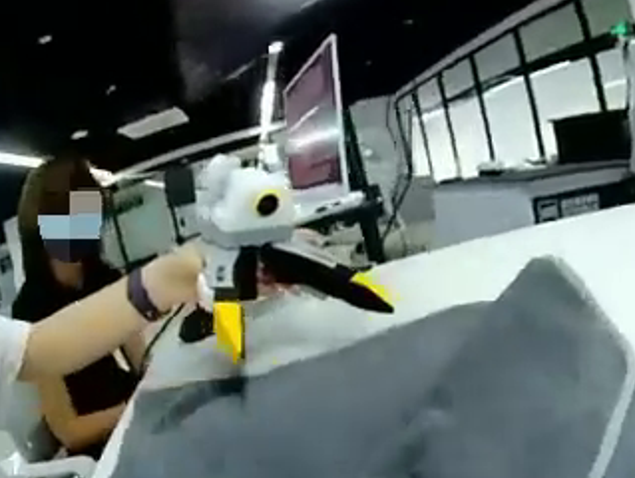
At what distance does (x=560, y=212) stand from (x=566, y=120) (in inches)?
65.90

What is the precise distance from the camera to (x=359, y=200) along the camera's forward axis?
603mm

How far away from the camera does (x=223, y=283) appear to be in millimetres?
322

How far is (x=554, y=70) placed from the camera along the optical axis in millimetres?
3506

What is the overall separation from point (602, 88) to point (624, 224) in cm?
334.4

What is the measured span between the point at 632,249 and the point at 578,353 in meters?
0.410

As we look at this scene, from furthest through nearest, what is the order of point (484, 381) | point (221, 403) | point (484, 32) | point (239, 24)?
point (484, 32) > point (239, 24) > point (221, 403) > point (484, 381)

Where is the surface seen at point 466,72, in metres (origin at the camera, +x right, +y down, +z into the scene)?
(1.775, -2.183, 4.828)

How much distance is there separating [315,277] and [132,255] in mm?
5833

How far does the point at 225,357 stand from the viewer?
467 mm

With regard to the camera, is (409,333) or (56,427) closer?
(409,333)

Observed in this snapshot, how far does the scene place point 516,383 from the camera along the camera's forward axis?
188 millimetres

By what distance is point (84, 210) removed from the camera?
0.816 meters

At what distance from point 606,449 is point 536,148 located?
462.6cm

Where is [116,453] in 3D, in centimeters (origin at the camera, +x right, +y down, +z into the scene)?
(-18.2, 17.1, 29.9)

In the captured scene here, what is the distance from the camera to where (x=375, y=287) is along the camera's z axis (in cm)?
37.0

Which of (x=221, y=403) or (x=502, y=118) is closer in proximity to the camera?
(x=221, y=403)

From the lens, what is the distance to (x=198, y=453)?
24.5 cm

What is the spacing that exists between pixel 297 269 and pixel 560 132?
3.794 m

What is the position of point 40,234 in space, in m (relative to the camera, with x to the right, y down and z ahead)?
(-0.615, -0.042, 0.790)

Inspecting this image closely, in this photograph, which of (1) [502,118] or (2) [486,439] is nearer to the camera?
(2) [486,439]

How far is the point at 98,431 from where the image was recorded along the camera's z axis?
0.750m

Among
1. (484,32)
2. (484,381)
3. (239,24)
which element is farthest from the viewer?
(484,32)
